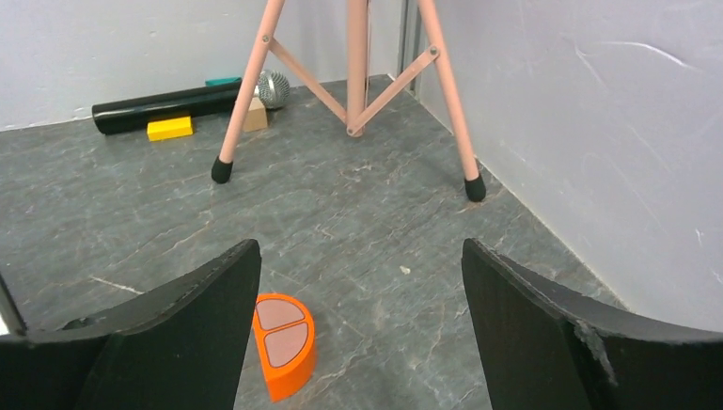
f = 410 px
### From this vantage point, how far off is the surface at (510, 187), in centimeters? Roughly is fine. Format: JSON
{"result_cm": 48}

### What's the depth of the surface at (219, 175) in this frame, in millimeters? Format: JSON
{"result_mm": 424}

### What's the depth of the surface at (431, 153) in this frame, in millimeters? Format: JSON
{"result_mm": 477}

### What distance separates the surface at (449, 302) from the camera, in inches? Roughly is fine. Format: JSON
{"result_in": 13}

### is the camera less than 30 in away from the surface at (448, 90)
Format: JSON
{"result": true}

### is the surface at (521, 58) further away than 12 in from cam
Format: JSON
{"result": true}

